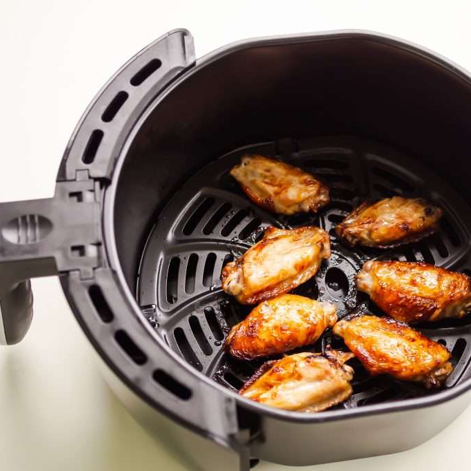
**Question:** What size is the chicken wing located at 395,349 along its longest edge?
**Answer:** 6.9 cm

**Question:** If I'm looking through this camera, how far away is the handle grip located at 36,249?
**Answer:** 54.4 cm

**Question:** How far is the perforated crisper plate located at 240,225 located from the golden brown chicken wing located at 417,290?
**Answer:** 11.8 cm

